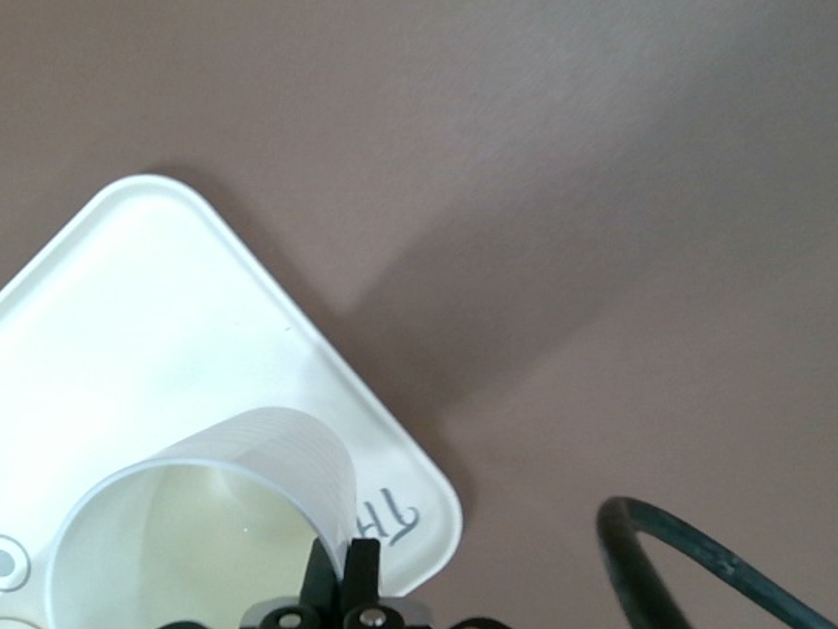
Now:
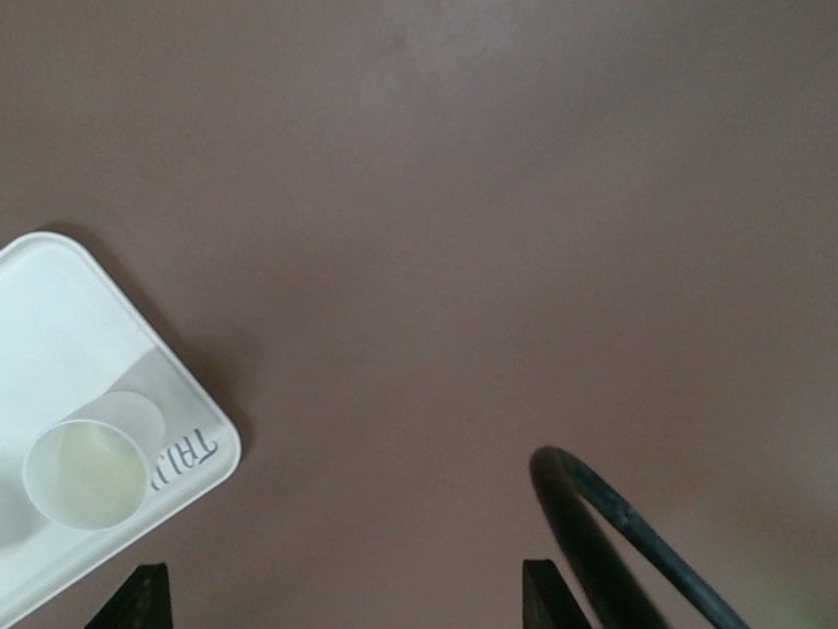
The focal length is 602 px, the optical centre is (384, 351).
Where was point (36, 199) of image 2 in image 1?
[131, 126]
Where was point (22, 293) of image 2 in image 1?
[115, 278]
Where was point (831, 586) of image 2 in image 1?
out of view
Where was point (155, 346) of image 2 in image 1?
[317, 348]
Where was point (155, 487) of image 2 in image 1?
hidden
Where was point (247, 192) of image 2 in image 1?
[458, 75]
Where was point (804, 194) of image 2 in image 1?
out of view
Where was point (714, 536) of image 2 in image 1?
out of view
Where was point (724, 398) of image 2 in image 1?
out of view
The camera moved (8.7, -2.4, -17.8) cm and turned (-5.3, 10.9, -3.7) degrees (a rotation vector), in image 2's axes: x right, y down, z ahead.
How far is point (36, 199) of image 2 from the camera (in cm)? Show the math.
In image 1: (131, 126)
Lens distortion: small
With the camera's turn undone = (131, 126) rotated by (5.3, -10.9, 3.7) degrees = (-13, 8)
Disparity in y = 8 - 199 = -191 px
Pixels from centre = 8 - 351 = -343 px
Depth = (focal length · move down - pixels from centre · move ahead) / disparity = (602 · (-2.4) - (-343) · (-17.8)) / (-191) = (-1444.8 - 6105.4) / (-191) = -7550.2 / (-191) = 39.5 cm
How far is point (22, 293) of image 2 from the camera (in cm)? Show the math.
In image 1: (115, 278)
Lens distortion: small
With the camera's turn undone = (115, 278) rotated by (5.3, -10.9, 3.7) degrees = (-36, 185)
Disparity in y = 185 - 293 = -108 px
Pixels from centre = 185 - 351 = -166 px
Depth = (focal length · move down - pixels from centre · move ahead) / disparity = (602 · (-2.4) - (-166) · (-17.8)) / (-108) = (-1444.8 - 2954.8) / (-108) = -4399.6 / (-108) = 40.7 cm
